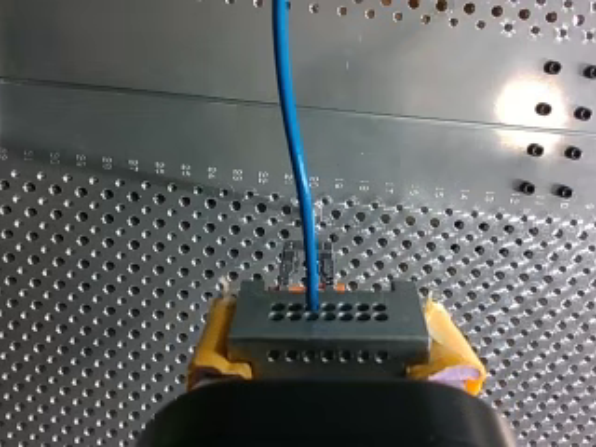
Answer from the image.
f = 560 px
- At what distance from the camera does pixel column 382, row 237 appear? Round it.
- 45 cm
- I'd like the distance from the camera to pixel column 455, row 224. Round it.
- 45 cm
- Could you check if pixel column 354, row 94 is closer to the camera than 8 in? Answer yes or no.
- no
